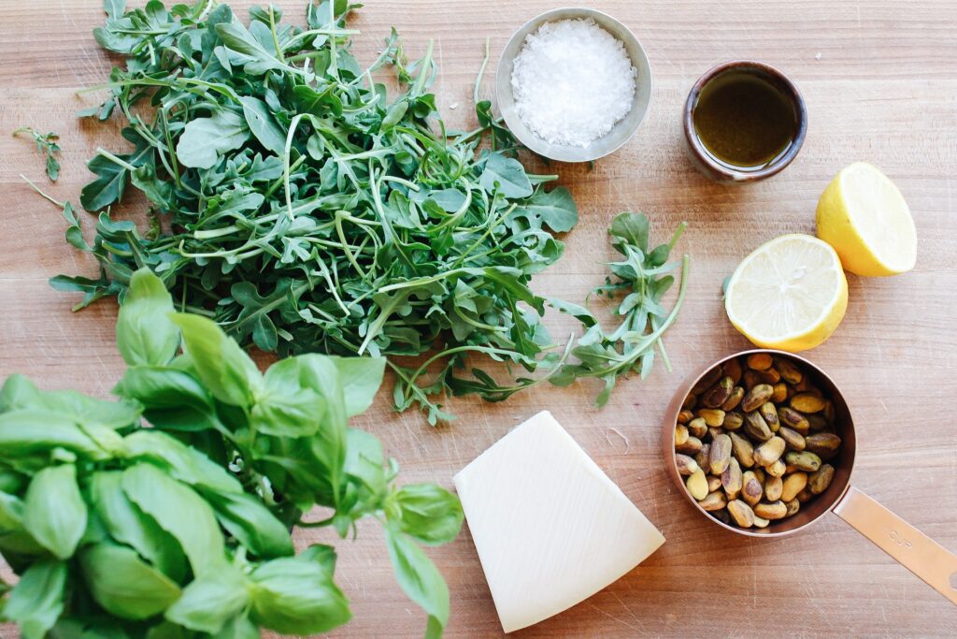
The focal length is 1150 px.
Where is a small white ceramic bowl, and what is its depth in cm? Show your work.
Pixel: (607, 137)
Opposite edges: (496, 94), (649, 84)
Size in pixels = sqrt((649 - 496)^2 + (94 - 84)^2) = 153 px
True size: about 7.3 cm
Depth = focal length * true size / size in pixels = 1150 * 7.3 / 153 = 54.9 cm
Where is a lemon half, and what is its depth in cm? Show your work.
Pixel: (788, 293)
Opposite edges: (733, 324), (840, 264)
Size in pixels = sqrt((840 - 733)^2 + (324 - 264)^2) = 123 px
True size: about 5.7 cm
Depth = focal length * true size / size in pixels = 1150 * 5.7 / 123 = 53.3 cm
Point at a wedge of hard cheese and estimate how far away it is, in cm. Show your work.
Pixel: (549, 522)
Opposite edges: (505, 436), (587, 597)
Size in pixels = sqrt((587 - 505)^2 + (597 - 436)^2) = 181 px
True size: about 8.5 cm
Depth = focal length * true size / size in pixels = 1150 * 8.5 / 181 = 54.0 cm
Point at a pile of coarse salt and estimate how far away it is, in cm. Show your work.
Pixel: (572, 81)
Opposite edges: (561, 144), (583, 19)
Size in pixels = sqrt((583 - 561)^2 + (144 - 19)^2) = 127 px
True size: about 6.0 cm
Depth = focal length * true size / size in pixels = 1150 * 6.0 / 127 = 54.3 cm
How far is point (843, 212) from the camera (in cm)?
53.1
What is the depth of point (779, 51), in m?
0.569
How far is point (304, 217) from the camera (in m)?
0.508
